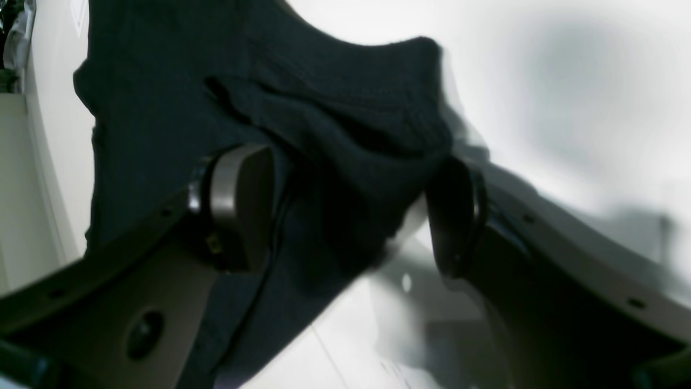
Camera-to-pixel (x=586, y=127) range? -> 10.1 cm
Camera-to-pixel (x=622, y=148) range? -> 9.6 cm
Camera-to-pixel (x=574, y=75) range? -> 10.3 cm
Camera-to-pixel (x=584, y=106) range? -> 10.1 cm
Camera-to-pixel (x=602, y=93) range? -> 9.8 cm
